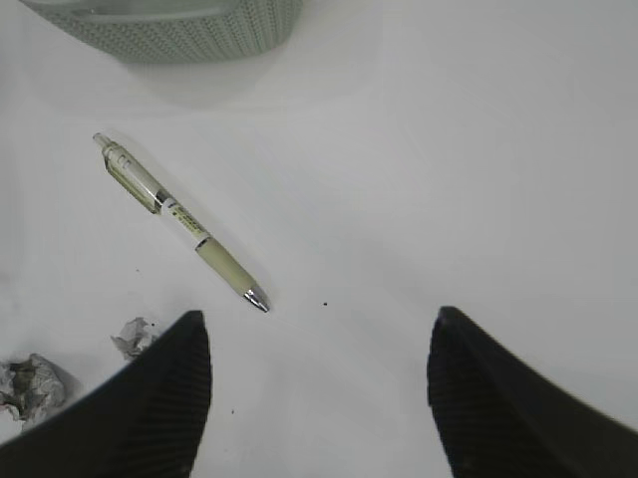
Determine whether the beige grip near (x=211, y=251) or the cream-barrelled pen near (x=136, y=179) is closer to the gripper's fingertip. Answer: Comparing distances from the fingertips to the beige grip near (x=211, y=251) and to the cream-barrelled pen near (x=136, y=179), the shorter one belongs to the beige grip.
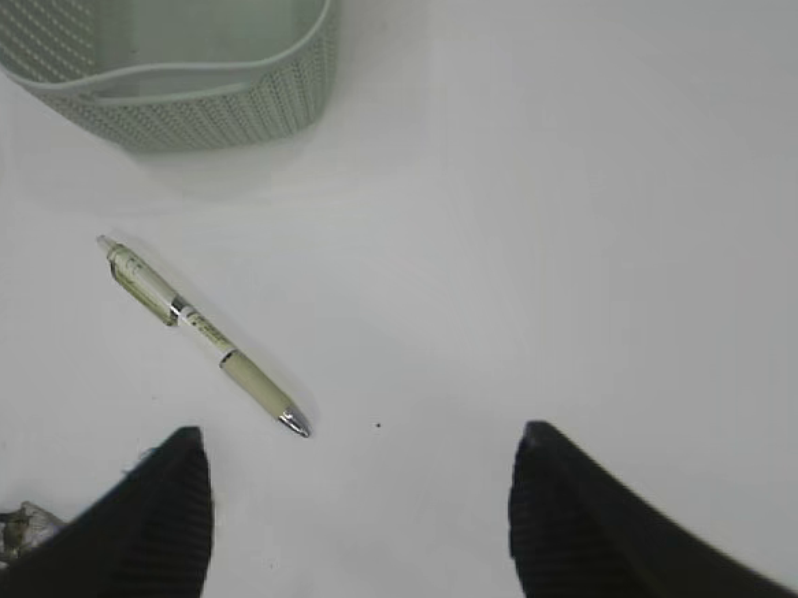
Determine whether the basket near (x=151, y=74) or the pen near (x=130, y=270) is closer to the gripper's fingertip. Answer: Comparing distances from the fingertips to the basket near (x=151, y=74) and to the pen near (x=130, y=270), the shorter one belongs to the basket.
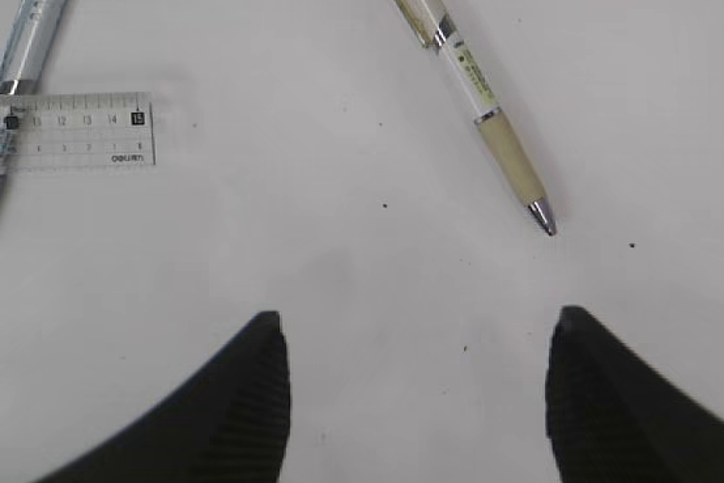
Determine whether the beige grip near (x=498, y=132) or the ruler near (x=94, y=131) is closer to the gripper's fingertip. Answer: Comparing distances from the fingertips to the beige grip near (x=498, y=132) and to the ruler near (x=94, y=131), the shorter one belongs to the beige grip.
